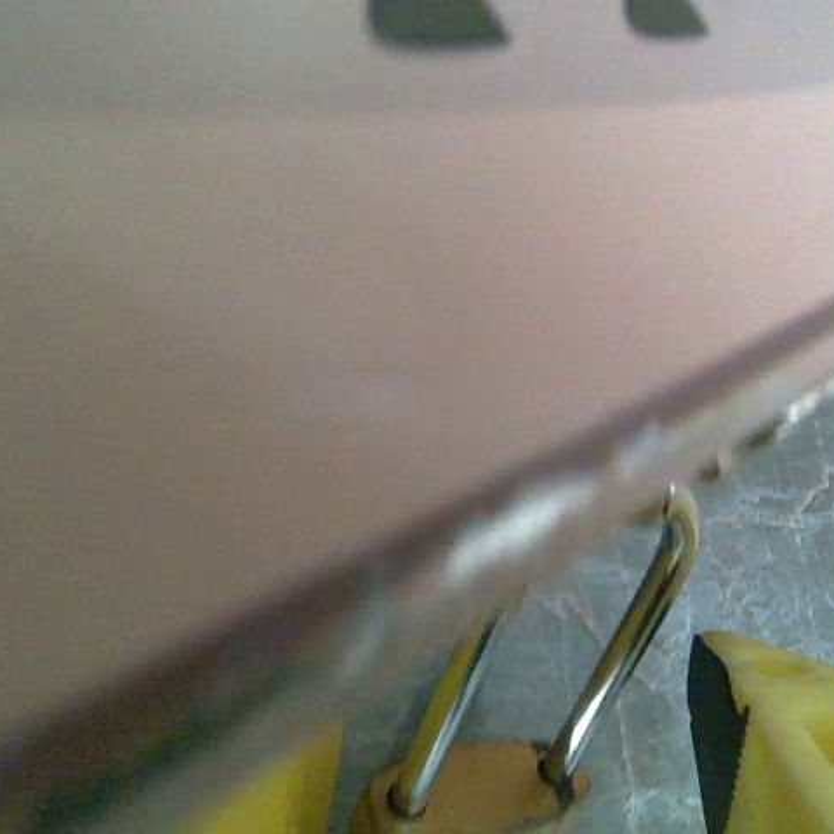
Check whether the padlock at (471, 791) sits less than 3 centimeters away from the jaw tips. yes
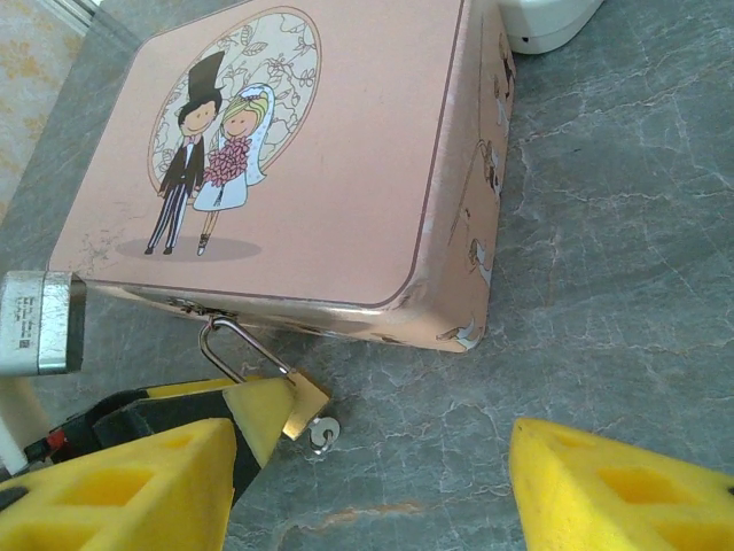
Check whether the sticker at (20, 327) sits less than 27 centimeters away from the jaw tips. yes
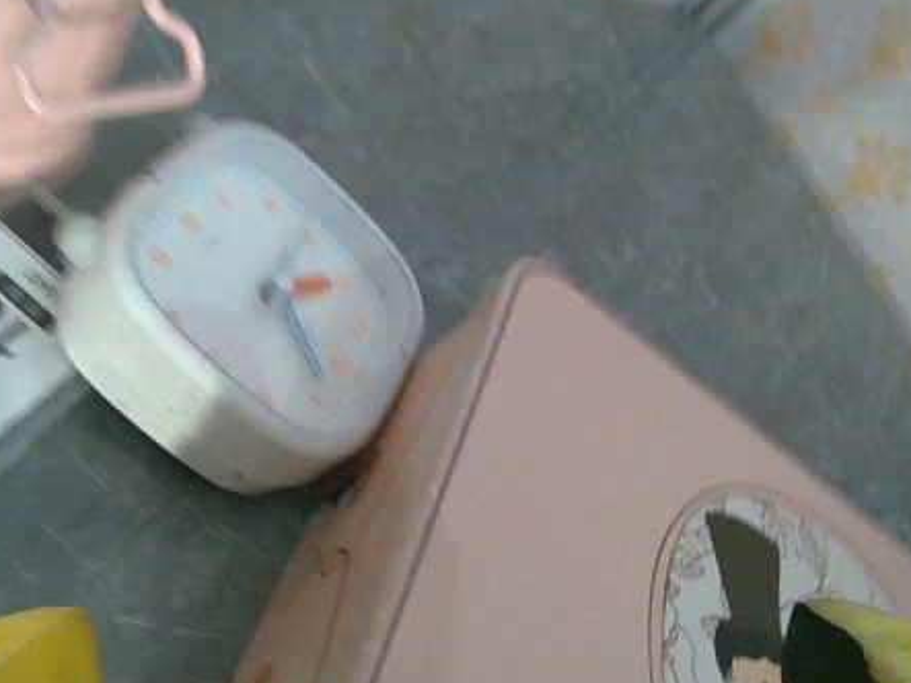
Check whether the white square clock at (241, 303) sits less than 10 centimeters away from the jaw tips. no
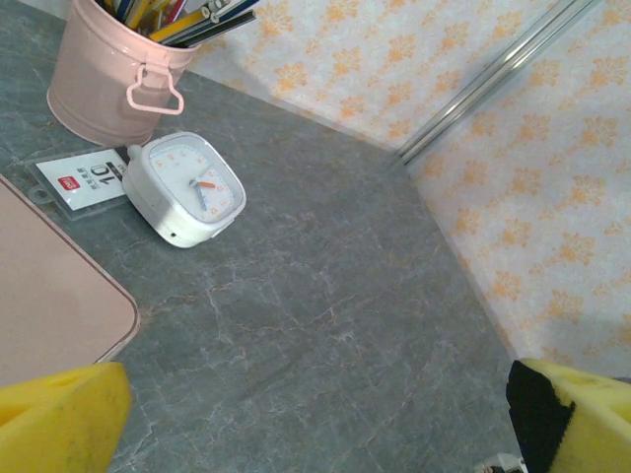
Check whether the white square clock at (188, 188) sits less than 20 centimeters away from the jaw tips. no
